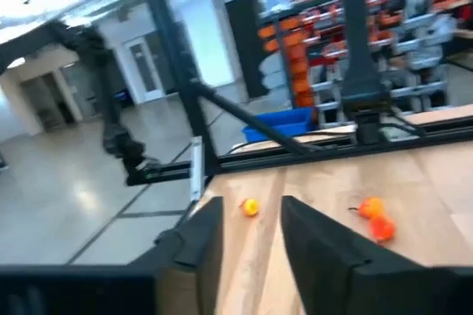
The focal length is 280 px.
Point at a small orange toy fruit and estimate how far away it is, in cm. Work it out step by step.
Position in the image: (381, 224)
Endpoints: (382, 215), (382, 241)
Size in the image = 241 − 215 = 26 px
Physical size ≈ 3.3 cm
Distance from the camera = focal length × physical size ÷ size in the image = 280 × 3.3 ÷ 26 = 35.5 cm
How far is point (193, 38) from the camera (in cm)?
511.9
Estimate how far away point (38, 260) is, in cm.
238.5
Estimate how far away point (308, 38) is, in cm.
234.2
